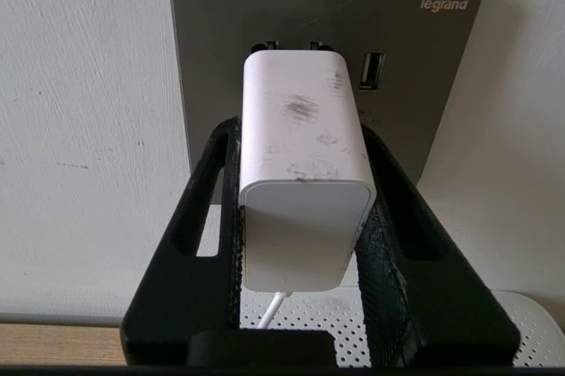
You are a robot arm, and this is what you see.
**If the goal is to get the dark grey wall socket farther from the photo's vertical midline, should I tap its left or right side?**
left

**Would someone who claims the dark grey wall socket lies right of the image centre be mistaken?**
no

